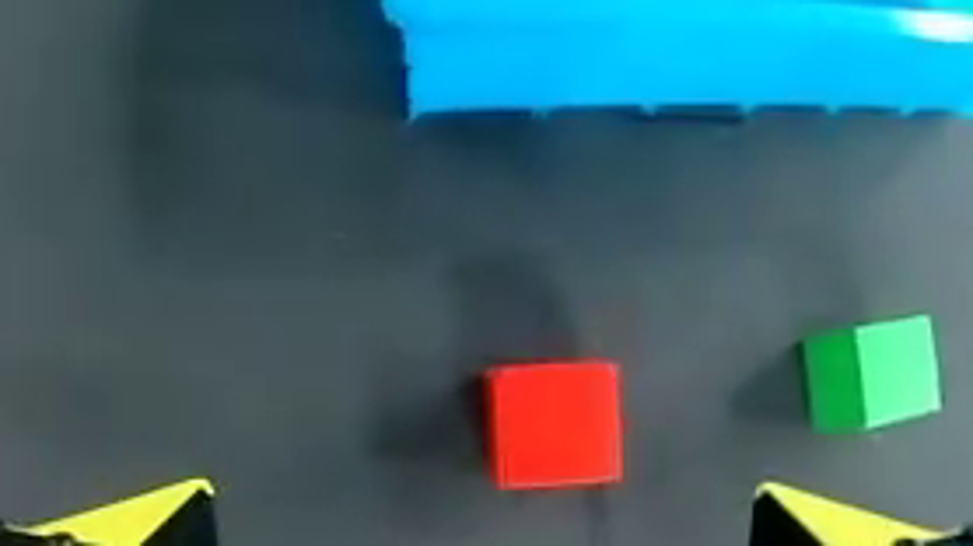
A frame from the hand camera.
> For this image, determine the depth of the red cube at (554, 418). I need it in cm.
~17.2 cm
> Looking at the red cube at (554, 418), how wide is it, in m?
~0.034 m
